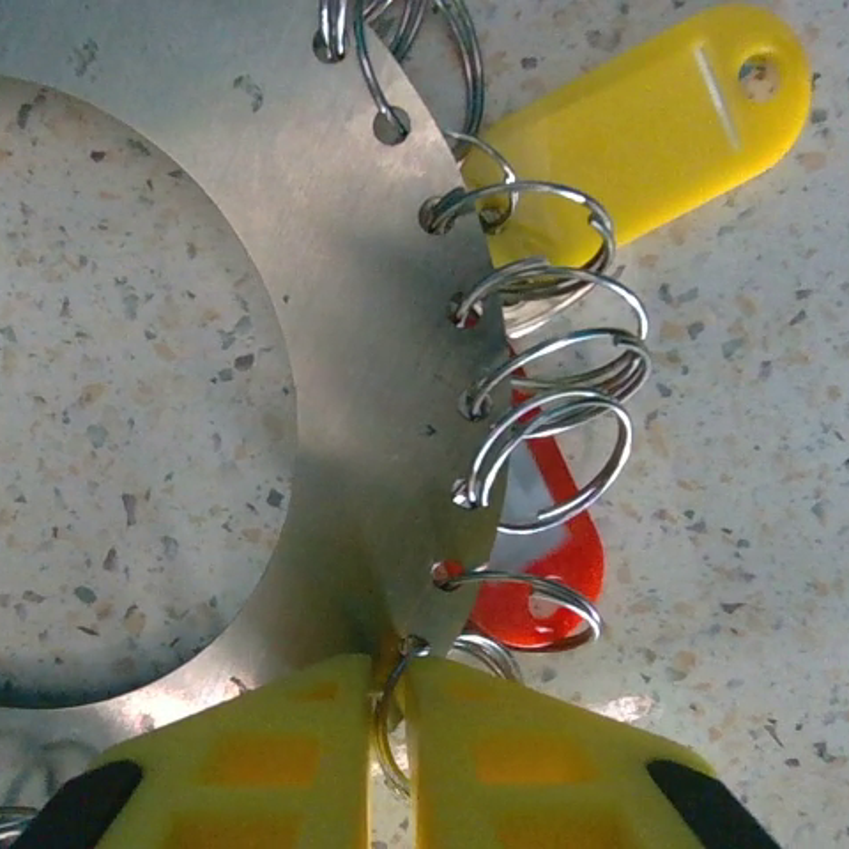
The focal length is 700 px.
[request] To centre the yellow tag at (644, 122), which direction would be productive to pan, right or left?
[reply] Right
[request] Moving the yellow tag at (644, 122) the greatest distance sideways to touch a side border, which border, right or left, would it touch?
[reply] Left
